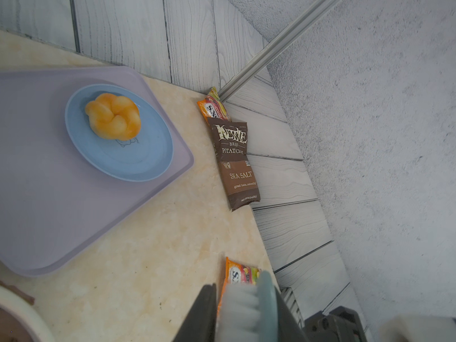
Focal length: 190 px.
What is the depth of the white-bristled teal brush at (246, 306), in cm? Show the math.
Real span ≈ 2.1 cm
Edge pixels: (221, 306), (276, 306)
Span in the image = 276 - 221 = 55 px
Depth = focal length * real span / span in the image = 190 * 2.1 / 55 = 7.3 cm
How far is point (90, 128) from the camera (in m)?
0.346
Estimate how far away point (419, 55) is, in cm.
51.2
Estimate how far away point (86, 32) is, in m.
0.374
